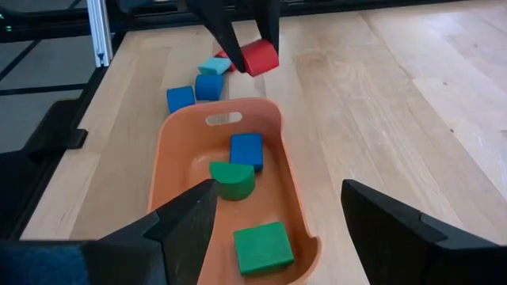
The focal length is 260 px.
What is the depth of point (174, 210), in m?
0.074
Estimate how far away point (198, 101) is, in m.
0.317
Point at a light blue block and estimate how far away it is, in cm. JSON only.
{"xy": [217, 64], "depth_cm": 33.8}
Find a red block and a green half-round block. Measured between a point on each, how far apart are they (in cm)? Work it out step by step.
Red block: at (259, 52), depth ≈ 23.1 cm
Green half-round block: at (233, 175), depth ≈ 21.8 cm
Gap in the image plane ≈ 11.1 cm
Depth gap = 23.1 - 21.8 = 1.3 cm
Straight-line distance = √(gap in the image plane² + depth gap²) = √(11.1² + 1.3²) = 11.2 cm
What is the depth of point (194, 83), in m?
0.347
